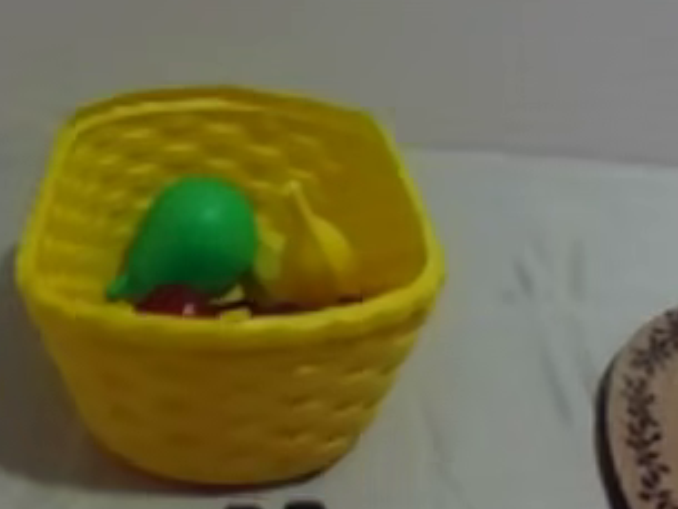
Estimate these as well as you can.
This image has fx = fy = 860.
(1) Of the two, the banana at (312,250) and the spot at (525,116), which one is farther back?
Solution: spot at (525,116)
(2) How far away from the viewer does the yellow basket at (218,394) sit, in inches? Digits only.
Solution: 13.4
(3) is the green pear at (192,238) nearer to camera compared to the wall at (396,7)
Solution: yes
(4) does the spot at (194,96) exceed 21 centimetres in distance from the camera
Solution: yes
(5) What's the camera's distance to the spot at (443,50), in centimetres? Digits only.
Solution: 67.9
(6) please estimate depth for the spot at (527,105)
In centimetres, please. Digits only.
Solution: 70.7
